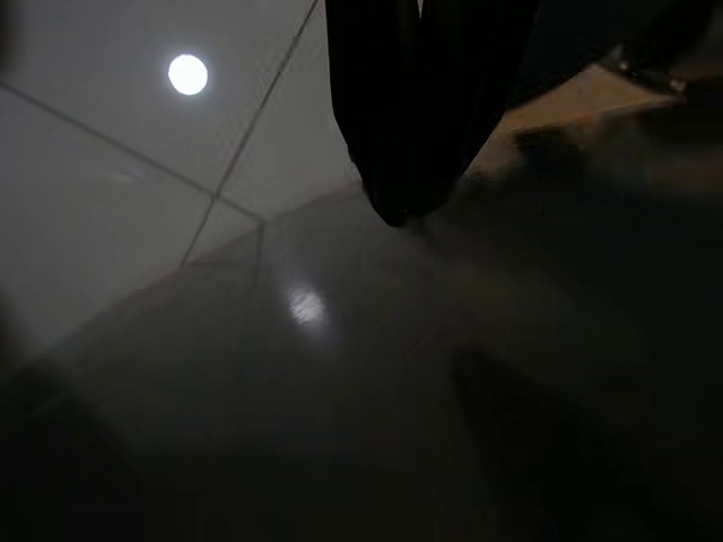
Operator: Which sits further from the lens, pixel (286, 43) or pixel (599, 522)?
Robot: pixel (286, 43)
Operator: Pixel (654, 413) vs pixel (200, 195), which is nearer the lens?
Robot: pixel (654, 413)
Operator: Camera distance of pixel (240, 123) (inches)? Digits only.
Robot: 24.2
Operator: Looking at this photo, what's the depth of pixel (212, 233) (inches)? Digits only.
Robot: 25.7
